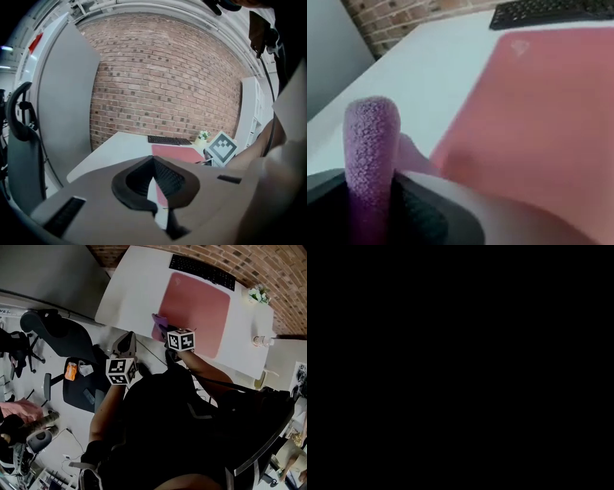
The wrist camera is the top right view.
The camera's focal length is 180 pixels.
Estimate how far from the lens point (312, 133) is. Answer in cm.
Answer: Somewhere near 31.1 centimeters.
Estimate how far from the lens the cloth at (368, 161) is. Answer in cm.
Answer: Somewhere near 8.2 centimeters.
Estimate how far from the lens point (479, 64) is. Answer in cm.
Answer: Somewhere near 32.7 centimeters.
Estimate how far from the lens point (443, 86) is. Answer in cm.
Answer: Somewhere near 31.3 centimeters.
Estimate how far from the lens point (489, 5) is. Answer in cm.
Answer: Somewhere near 48.9 centimeters.
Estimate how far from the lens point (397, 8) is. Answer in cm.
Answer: Somewhere near 58.2 centimeters.
